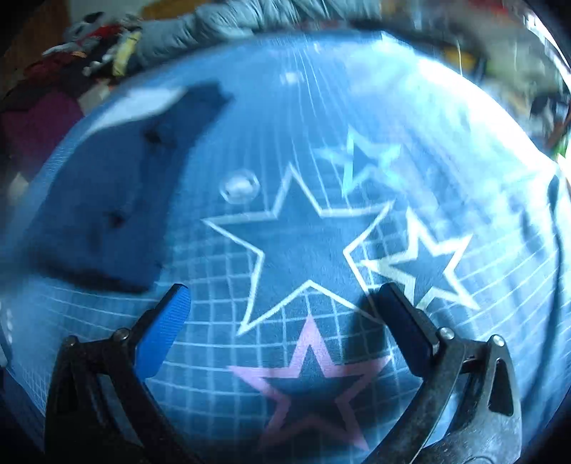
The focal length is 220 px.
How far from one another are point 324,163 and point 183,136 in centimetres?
13.6

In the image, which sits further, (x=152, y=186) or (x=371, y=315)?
(x=152, y=186)

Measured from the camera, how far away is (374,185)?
5.40 inches

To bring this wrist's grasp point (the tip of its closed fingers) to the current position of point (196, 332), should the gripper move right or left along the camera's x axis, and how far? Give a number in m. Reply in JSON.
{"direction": "left", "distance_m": 0.049}

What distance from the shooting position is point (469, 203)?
0.394 ft

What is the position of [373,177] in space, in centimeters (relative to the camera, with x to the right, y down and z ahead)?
(5.9, -3.6, 14.1)

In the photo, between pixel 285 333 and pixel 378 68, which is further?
pixel 378 68

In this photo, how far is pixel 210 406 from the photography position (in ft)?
0.25

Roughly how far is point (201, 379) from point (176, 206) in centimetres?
12.0

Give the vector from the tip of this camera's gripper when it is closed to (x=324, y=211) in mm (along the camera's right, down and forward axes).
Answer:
(21, -47, 1)

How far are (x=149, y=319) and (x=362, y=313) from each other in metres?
0.10

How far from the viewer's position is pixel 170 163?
0.16 m

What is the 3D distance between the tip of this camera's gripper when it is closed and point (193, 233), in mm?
70

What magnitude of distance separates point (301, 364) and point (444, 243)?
10.5 centimetres

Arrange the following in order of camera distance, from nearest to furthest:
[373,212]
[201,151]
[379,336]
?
[379,336], [373,212], [201,151]

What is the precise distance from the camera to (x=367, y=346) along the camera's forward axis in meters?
0.09

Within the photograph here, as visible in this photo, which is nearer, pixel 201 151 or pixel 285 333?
pixel 285 333

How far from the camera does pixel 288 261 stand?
0.377ft

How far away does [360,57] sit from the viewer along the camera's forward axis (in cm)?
34.3

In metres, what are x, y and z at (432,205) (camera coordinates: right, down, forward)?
(0.097, -0.016, 0.124)

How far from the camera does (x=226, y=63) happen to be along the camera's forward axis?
41.1cm

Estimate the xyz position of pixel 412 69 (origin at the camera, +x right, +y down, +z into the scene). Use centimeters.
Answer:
(24.7, -31.5, 29.2)

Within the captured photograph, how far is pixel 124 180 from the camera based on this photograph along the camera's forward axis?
0.13m

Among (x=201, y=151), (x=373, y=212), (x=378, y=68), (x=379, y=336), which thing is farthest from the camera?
(x=378, y=68)

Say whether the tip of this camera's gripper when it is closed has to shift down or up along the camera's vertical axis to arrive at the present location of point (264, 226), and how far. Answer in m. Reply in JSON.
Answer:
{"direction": "up", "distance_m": 0.038}

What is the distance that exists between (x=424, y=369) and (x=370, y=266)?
61 mm

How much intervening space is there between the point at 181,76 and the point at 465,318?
669 millimetres
